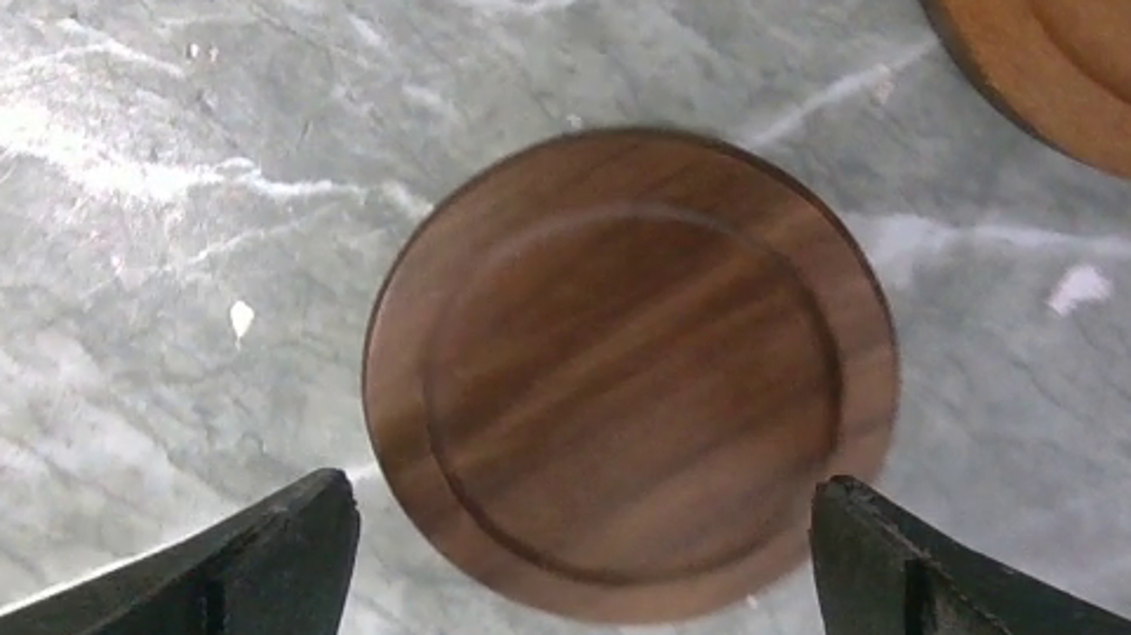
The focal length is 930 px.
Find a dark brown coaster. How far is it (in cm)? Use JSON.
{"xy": [628, 349], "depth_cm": 15.2}
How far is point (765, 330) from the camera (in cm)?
15.1
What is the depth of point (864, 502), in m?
0.125
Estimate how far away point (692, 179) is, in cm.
14.1
